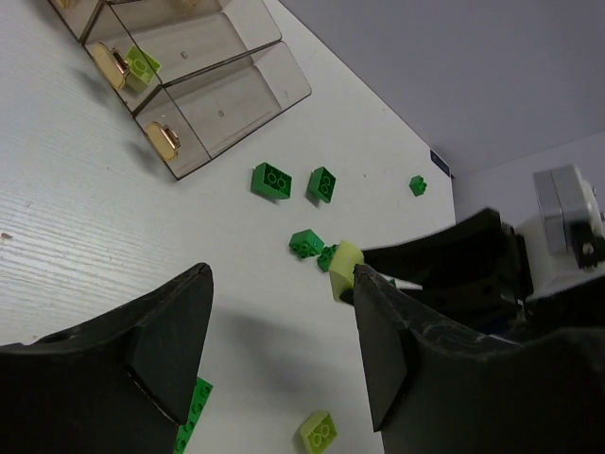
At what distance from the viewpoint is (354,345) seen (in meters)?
0.541

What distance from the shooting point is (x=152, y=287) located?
1.154 ft

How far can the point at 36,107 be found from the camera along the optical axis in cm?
31.5

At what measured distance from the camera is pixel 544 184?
0.743 feet

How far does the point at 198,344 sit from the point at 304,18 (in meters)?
0.645

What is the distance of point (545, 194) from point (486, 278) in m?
0.064

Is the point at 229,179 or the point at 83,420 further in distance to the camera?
the point at 229,179

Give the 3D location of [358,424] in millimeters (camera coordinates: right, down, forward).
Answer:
(88, 268, 511)

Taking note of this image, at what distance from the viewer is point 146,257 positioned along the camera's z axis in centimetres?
35.4

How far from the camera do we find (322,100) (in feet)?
2.063

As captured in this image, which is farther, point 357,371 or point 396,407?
point 357,371

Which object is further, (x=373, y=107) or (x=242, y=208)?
(x=373, y=107)

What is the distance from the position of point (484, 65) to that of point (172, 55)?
0.573 m

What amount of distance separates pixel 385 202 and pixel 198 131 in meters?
0.396

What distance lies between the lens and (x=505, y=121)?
82.3cm

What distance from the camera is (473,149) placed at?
924 millimetres

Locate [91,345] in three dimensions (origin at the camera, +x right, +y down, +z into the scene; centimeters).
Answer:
(-3.8, 2.1, 6.8)

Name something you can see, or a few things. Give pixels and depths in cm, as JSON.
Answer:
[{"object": "tray", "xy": [227, 90], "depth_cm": 47.7}]
